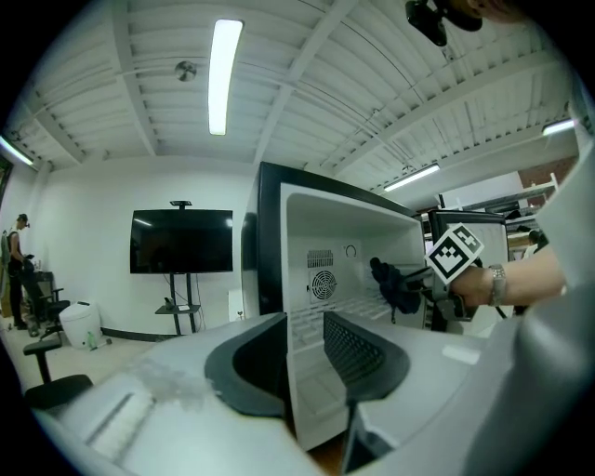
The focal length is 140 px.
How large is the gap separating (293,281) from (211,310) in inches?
74.85

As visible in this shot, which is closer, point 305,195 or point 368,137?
point 305,195

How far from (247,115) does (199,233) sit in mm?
1580

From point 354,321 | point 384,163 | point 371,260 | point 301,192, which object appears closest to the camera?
point 354,321

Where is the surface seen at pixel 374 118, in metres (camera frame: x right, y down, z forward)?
(0.976, -1.689, 1.429)

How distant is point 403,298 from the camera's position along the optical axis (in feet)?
0.830

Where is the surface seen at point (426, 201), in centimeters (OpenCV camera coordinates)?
(328.8, -108.3, 295.7)

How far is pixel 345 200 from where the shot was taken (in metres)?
0.176

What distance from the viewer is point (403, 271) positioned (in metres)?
0.338

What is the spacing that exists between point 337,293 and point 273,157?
255.9 cm

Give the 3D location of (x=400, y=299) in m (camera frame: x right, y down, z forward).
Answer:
(0.211, 0.126, 0.257)

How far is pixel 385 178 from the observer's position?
2.853 meters

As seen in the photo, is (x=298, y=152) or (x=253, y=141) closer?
(x=253, y=141)

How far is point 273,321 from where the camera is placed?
86mm

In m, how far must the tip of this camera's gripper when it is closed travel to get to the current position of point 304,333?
0.141

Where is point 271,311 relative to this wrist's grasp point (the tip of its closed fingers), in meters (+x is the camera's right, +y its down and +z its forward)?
(-0.036, 0.010, 0.007)

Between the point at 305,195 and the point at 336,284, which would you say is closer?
the point at 305,195

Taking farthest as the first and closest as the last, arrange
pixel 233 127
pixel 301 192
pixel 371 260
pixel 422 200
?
pixel 422 200 → pixel 233 127 → pixel 371 260 → pixel 301 192

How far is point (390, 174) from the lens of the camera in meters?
2.687

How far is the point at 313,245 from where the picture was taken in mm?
390

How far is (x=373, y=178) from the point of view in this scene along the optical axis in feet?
9.444

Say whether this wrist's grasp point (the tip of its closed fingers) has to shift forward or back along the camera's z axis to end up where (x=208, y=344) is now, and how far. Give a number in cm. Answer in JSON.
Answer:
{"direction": "back", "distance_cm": 6.0}

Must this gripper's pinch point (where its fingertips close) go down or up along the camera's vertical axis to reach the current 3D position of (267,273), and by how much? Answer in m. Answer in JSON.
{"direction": "up", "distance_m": 0.025}

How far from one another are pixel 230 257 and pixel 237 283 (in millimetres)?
531

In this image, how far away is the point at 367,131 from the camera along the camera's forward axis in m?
1.476

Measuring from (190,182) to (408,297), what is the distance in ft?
8.546

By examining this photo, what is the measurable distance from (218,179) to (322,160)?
1838mm
